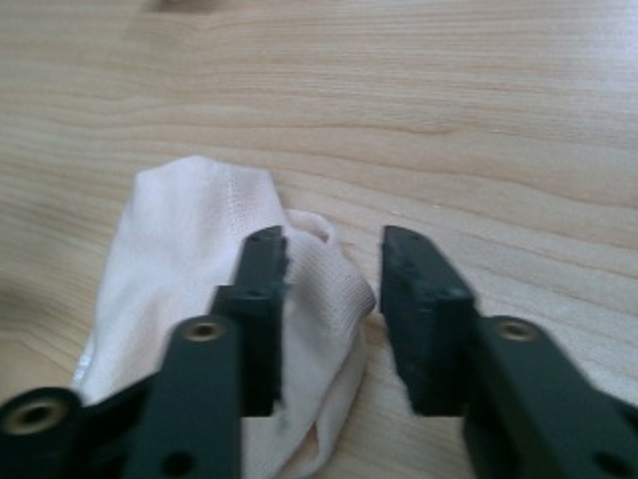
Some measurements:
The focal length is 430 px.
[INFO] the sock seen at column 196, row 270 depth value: 108 mm
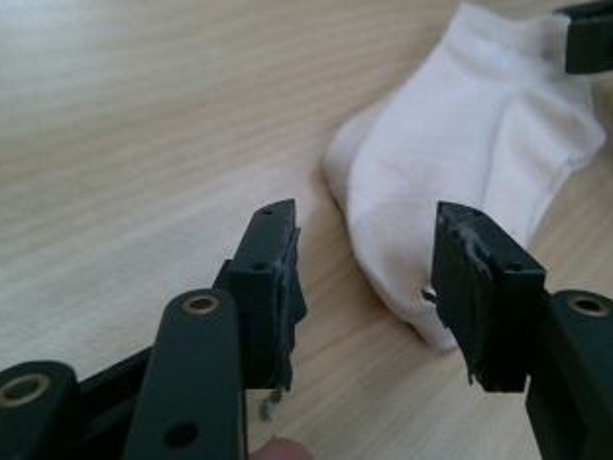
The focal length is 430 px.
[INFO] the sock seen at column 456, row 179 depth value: 148 mm
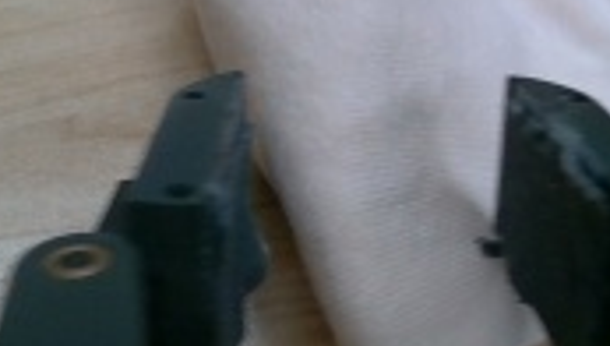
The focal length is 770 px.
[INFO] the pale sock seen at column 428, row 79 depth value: 111 mm
